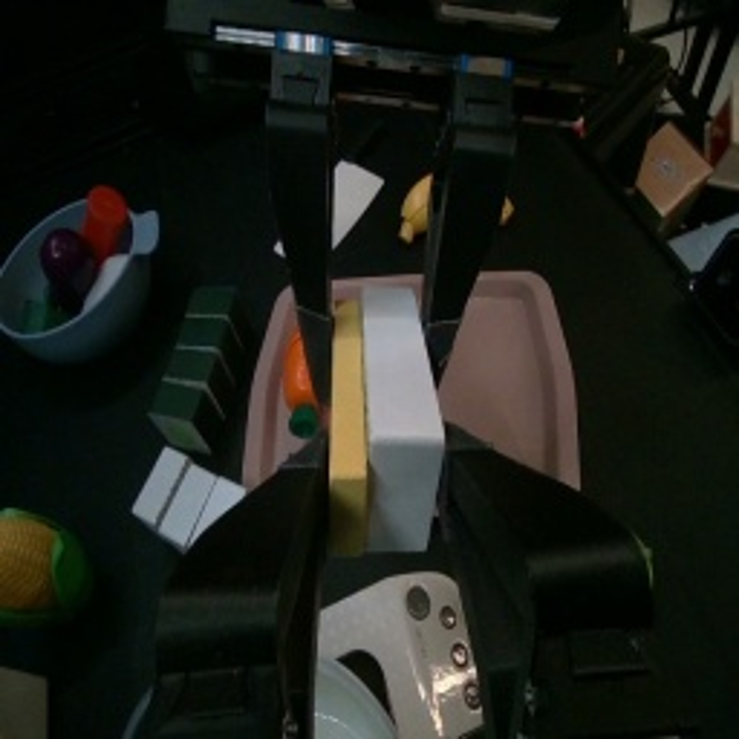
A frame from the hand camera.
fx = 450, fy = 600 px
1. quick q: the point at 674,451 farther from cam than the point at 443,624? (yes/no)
yes
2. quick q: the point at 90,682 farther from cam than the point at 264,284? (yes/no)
no
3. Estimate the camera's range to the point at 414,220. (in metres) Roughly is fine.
approximately 0.37 m
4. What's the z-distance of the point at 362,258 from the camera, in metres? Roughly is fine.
approximately 0.38 m
